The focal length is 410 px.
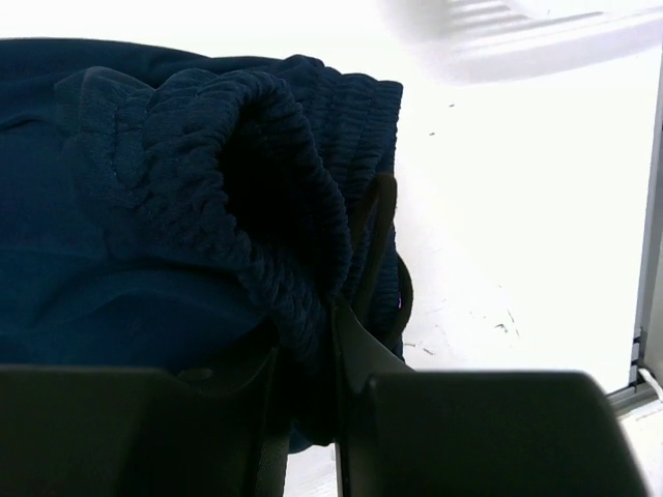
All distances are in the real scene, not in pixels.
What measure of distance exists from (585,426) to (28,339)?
214 mm

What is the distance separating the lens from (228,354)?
0.09m

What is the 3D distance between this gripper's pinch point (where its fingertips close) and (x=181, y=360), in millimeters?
66

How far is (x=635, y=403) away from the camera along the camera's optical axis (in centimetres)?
43.3

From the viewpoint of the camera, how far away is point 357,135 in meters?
0.15

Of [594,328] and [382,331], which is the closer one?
[382,331]

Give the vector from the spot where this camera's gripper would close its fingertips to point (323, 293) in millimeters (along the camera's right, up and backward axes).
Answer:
(4, 4, 23)

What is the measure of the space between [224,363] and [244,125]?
67 millimetres

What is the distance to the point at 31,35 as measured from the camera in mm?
199

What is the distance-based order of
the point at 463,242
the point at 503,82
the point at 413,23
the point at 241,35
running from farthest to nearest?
the point at 463,242, the point at 503,82, the point at 413,23, the point at 241,35

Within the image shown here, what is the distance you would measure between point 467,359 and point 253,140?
0.30 m

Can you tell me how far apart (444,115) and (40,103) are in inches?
8.91

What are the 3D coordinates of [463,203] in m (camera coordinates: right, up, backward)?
(0.096, 0.038, -0.296)

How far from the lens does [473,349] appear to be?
0.35m

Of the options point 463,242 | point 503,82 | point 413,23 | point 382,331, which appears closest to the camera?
point 382,331

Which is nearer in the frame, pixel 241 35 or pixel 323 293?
pixel 323 293

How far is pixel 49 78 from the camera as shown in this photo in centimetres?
18.5

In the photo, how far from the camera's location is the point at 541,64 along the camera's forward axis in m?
0.28

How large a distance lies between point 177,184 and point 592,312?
15.56 inches

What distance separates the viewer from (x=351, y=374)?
3.06 inches

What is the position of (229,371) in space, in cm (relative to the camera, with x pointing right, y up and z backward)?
(-2.0, -2.3, -7.9)

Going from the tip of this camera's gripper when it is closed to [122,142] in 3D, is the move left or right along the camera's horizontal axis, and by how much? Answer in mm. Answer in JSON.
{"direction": "left", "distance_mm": 51}

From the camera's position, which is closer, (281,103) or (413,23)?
(281,103)

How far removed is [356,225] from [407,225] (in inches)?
6.07

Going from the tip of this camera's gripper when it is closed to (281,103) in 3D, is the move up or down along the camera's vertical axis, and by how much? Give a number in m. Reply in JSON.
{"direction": "up", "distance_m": 0.058}

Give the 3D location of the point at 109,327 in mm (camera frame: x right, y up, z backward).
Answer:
(-94, -31, -170)

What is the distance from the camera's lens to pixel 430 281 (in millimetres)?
310
